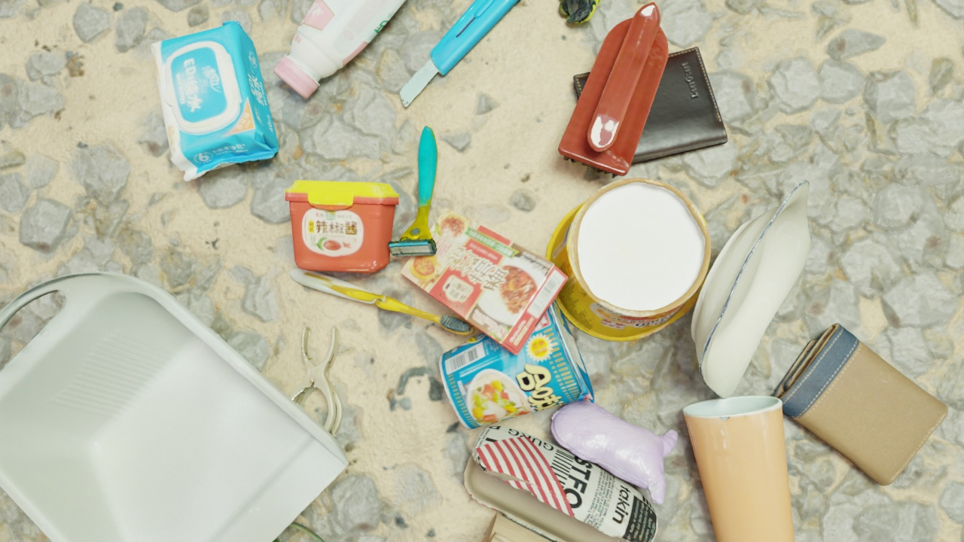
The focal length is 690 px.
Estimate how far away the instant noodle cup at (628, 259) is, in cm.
57.7
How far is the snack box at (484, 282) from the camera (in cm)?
58.4
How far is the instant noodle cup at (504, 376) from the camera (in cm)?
58.6
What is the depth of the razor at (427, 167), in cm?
63.4
